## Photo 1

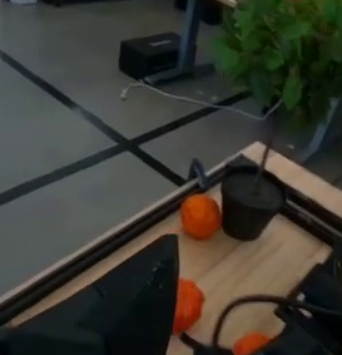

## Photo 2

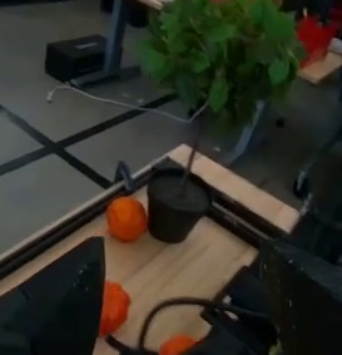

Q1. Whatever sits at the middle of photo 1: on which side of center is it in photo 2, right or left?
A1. left

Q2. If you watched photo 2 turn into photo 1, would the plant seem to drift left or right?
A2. right

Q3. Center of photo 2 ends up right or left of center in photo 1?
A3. right

